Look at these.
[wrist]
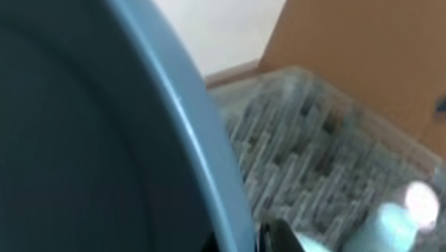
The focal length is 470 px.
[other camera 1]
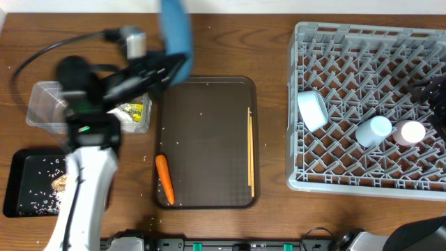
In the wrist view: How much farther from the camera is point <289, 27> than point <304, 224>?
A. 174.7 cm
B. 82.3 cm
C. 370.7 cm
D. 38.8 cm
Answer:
D
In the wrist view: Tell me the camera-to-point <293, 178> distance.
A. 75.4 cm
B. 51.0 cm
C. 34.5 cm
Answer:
A
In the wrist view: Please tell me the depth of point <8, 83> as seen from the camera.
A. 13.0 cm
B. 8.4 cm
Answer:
A
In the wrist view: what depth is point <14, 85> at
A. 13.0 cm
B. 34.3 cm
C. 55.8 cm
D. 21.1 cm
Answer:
A
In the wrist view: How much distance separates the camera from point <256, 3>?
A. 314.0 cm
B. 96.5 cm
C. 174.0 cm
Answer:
B
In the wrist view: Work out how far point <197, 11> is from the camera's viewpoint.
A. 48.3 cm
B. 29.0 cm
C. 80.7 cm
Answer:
C
